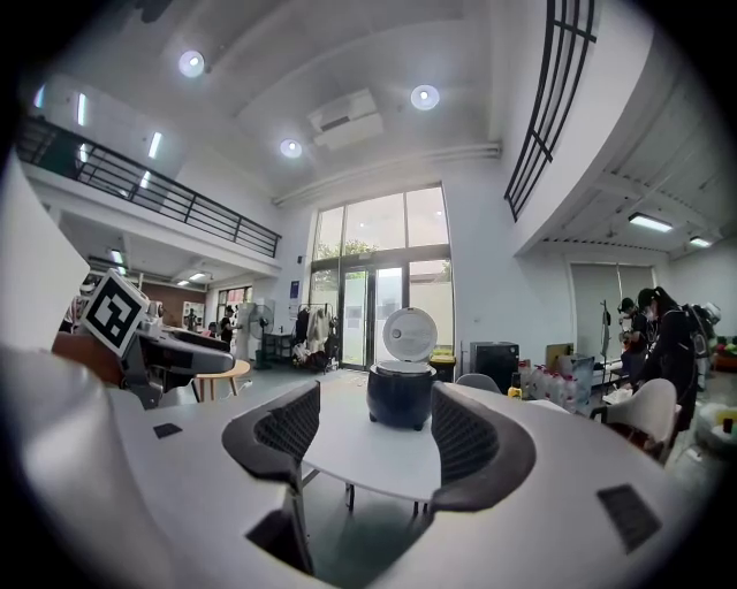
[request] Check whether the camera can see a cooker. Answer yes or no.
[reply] Yes.
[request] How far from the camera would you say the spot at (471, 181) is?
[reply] 3.63m.
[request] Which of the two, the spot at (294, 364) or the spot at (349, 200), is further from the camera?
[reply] The spot at (349, 200).
